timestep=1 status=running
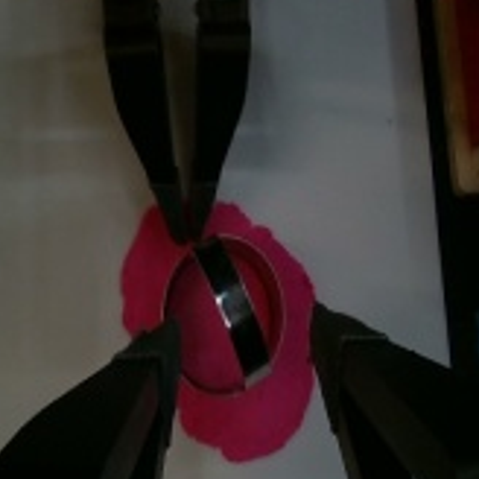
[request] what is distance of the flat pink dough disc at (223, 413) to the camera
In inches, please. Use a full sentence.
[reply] From the viewpoint of this photo, the flat pink dough disc at (223, 413) is 9.1 inches away.
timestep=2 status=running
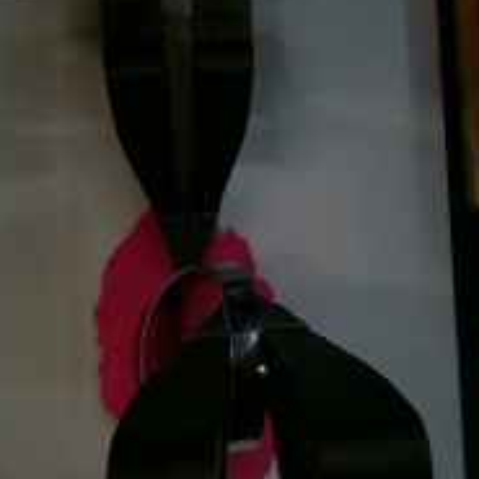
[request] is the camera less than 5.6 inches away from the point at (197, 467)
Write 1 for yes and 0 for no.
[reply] 1
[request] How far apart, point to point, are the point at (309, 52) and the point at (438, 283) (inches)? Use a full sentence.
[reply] The estimated distance from the point at (438, 283) to the point at (309, 52) is 4.7 inches.
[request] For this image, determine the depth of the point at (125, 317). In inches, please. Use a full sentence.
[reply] The camera is separated from the point at (125, 317) by 7.6 inches.
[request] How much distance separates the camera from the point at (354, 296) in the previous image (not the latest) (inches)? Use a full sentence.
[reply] The depth at the point at (354, 296) in the previous image (not the latest) is 10.0 inches.
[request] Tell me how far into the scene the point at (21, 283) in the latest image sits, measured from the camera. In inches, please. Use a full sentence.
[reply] The point at (21, 283) in the latest image is at a depth of 7.4 inches.
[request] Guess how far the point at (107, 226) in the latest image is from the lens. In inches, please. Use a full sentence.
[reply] The camera sees the point at (107, 226) in the latest image at a depth of 7.8 inches.
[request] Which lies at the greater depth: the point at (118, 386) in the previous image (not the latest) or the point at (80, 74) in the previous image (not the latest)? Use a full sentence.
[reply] When the point at (118, 386) in the previous image (not the latest) and the point at (80, 74) in the previous image (not the latest) are compared by camera distance, the farther is the point at (80, 74) in the previous image (not the latest).
